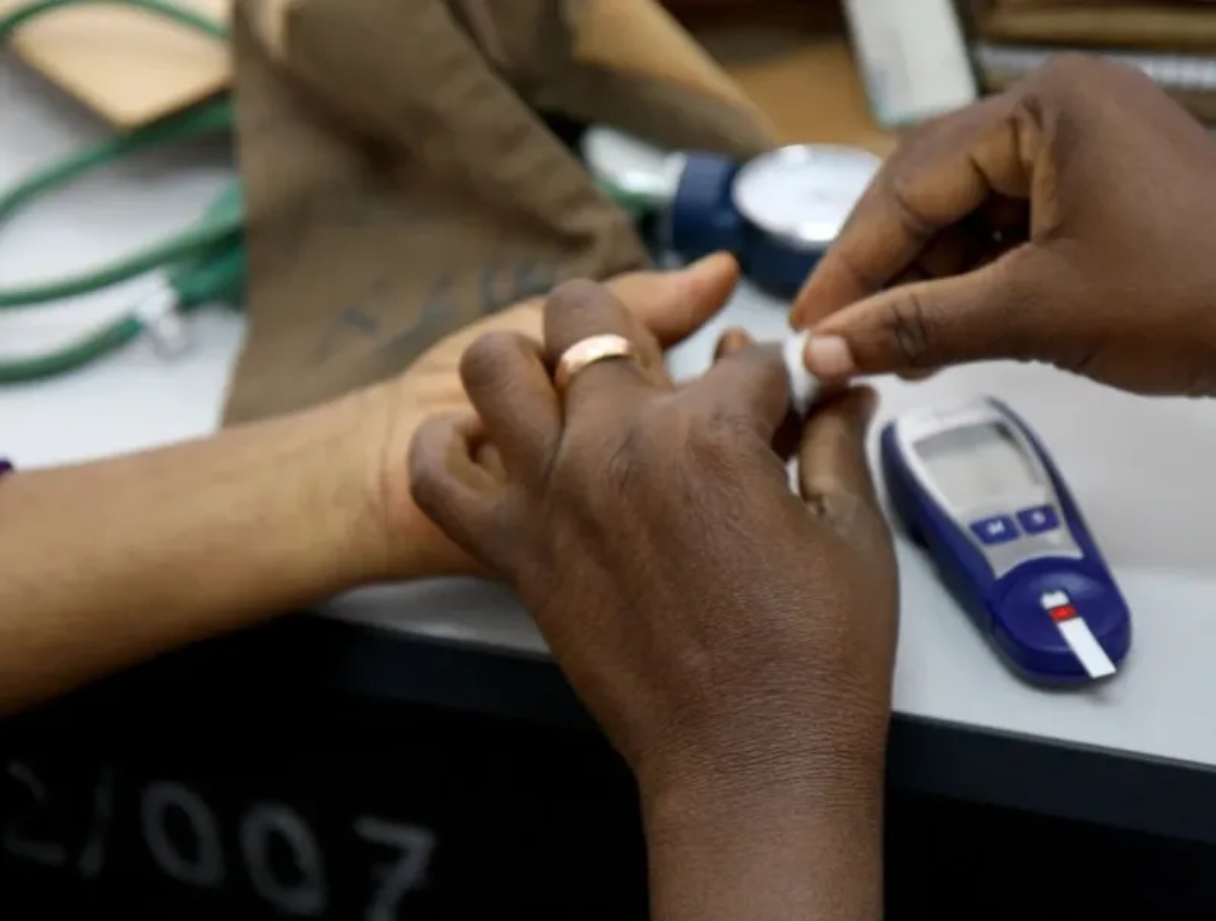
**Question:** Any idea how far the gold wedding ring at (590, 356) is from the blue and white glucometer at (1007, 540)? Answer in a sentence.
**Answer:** The vector from the gold wedding ring at (590, 356) to the blue and white glucometer at (1007, 540) has a length of 12 centimeters.

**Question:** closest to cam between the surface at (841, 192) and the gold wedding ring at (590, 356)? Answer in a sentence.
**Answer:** In the comparison between the surface at (841, 192) and the gold wedding ring at (590, 356), the closer to the camera is the gold wedding ring at (590, 356).

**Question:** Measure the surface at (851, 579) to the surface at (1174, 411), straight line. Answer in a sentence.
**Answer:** The actual distance between the surface at (851, 579) and the surface at (1174, 411) is close to 14 centimeters.

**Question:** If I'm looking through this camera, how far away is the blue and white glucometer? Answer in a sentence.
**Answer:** The estimated depth of the blue and white glucometer from the camera is 53 centimeters.

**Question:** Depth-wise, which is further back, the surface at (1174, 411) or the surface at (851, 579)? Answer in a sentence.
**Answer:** Comparing the surface at (1174, 411) with the surface at (851, 579), the object at greater depth is the surface at (1174, 411).

